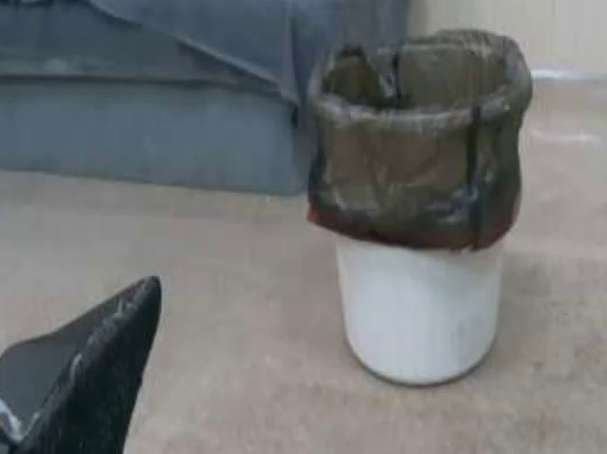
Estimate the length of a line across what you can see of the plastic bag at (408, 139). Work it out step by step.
True size ≈ 20.6 cm
Endpoints: (320, 139), (519, 141)
Apparent size = sqrt((519 - 320)^2 + (141 - 139)^2) = 199 px
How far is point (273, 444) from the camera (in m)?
0.638
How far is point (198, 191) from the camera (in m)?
1.195
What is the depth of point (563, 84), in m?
1.527
